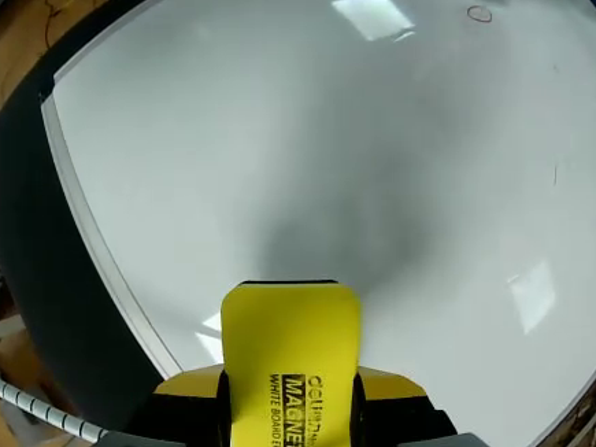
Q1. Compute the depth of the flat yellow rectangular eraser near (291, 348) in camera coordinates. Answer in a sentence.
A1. The flat yellow rectangular eraser near (291, 348) sits 0.087 m from the camera.

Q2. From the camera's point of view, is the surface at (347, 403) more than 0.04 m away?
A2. yes

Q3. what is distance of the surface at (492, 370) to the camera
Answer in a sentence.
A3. Measured from the camera, the surface at (492, 370) is 0.165 m away.

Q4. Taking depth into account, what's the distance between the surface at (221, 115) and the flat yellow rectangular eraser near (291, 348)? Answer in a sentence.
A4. The distance separating the surface at (221, 115) and the flat yellow rectangular eraser near (291, 348) is roughly 0.145 m.

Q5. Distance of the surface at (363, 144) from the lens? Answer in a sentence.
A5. Looking through the camera, the surface at (363, 144) is about 0.171 m away.

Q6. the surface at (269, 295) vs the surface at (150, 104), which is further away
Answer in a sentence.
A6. Measured from the camera, the farther of the surface at (269, 295) and the surface at (150, 104) is the surface at (150, 104).

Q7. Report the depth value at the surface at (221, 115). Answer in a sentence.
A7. The surface at (221, 115) has a depth from the camera of 0.171 m.

